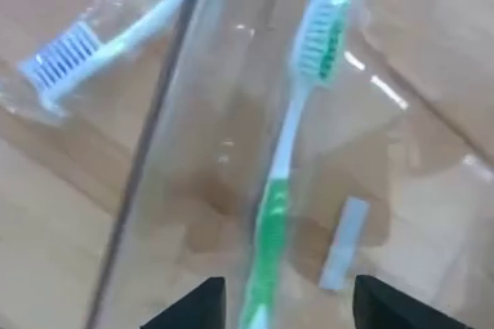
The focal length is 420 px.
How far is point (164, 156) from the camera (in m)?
0.161
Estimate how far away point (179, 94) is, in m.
0.156
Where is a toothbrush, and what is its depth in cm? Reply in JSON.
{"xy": [320, 35], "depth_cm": 13.5}
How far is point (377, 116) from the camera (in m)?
0.159
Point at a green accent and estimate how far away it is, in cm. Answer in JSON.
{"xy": [271, 217], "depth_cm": 16.1}
